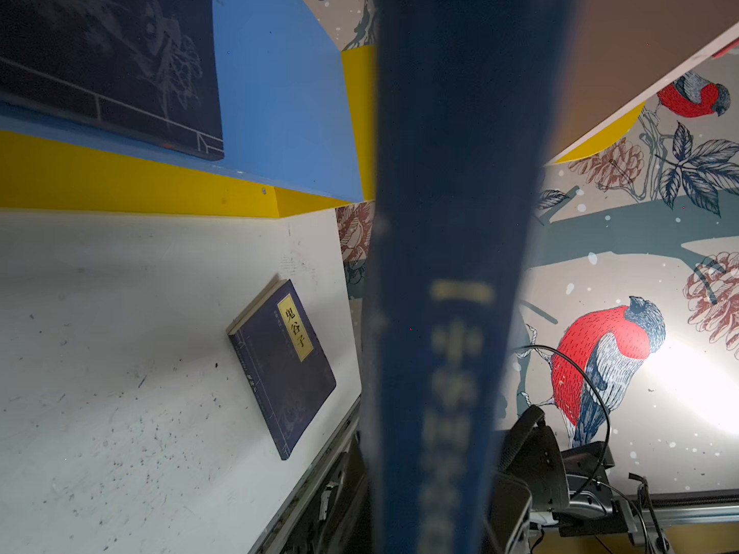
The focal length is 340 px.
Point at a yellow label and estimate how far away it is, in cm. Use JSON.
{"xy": [289, 311], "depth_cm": 49.1}
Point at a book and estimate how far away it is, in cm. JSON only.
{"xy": [278, 350], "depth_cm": 46.0}
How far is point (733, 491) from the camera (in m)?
0.72
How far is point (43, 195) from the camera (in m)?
0.23
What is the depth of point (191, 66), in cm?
17.6
